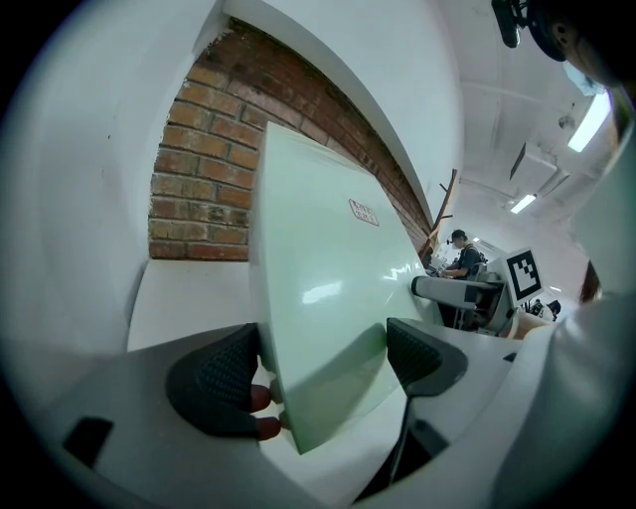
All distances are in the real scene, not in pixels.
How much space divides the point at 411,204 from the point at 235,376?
157.5 cm

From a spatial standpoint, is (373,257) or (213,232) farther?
(213,232)

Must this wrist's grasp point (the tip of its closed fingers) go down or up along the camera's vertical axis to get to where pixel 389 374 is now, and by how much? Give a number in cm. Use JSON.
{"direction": "down", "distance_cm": 4.1}

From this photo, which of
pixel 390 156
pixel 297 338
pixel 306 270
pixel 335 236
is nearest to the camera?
pixel 297 338

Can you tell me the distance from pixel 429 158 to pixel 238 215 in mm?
1157

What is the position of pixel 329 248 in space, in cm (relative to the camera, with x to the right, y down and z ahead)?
(0.8, -0.2, 10.9)

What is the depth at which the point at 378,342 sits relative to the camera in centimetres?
9.7

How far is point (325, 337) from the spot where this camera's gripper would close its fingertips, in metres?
0.03

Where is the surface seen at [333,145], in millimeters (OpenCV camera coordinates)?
(55, -394, 493)

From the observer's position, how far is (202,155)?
27.3 cm

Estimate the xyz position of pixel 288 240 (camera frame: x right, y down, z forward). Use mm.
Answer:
(-20, -7, 97)

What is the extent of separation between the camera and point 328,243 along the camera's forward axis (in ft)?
0.36

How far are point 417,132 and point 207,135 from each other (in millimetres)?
876

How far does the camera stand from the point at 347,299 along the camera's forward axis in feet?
0.33

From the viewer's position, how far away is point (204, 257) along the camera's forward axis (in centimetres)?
38.6

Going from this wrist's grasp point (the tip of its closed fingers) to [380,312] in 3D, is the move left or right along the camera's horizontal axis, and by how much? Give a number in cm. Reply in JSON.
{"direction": "right", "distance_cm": 4.0}

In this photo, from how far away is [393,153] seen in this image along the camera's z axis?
63.6 centimetres

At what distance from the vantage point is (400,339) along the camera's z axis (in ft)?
0.27

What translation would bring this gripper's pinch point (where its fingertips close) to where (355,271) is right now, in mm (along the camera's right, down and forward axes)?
(20, -38, 2)

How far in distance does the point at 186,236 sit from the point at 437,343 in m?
0.51

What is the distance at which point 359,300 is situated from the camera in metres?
0.10

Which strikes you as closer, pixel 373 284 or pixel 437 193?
pixel 373 284

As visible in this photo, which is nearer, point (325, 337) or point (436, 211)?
point (325, 337)

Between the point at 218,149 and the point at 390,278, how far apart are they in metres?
0.45

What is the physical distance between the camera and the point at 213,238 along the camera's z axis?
1.253 feet

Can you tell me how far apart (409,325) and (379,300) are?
3.2cm

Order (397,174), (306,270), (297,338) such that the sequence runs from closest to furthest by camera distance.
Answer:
(297,338), (306,270), (397,174)
